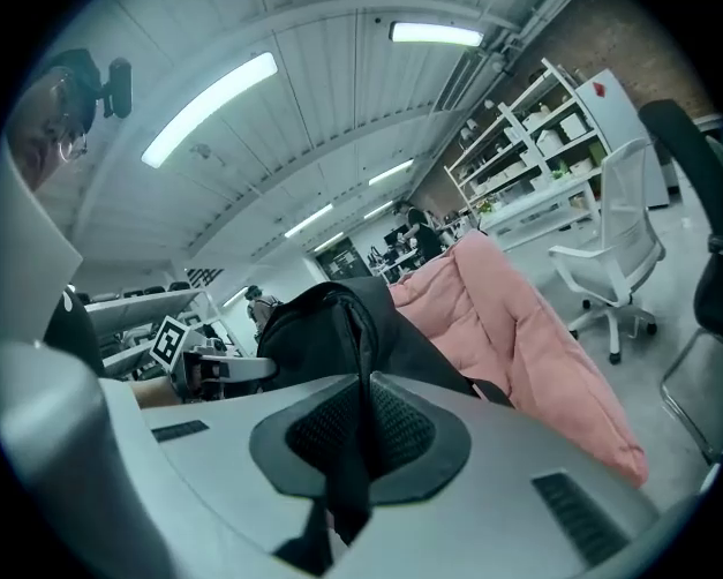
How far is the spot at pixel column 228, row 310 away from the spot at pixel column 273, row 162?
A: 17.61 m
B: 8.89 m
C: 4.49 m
C
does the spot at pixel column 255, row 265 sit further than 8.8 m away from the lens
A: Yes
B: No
B
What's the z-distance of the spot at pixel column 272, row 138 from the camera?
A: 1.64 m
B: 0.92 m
A
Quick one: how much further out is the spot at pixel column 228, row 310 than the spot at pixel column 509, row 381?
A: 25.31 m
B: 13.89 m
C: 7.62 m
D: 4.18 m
D
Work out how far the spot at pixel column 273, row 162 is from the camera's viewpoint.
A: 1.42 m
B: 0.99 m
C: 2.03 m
C
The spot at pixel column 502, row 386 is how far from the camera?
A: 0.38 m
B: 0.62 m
A
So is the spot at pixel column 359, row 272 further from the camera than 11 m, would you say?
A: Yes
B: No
B
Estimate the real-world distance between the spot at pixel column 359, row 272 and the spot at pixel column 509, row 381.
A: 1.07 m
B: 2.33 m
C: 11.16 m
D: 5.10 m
D
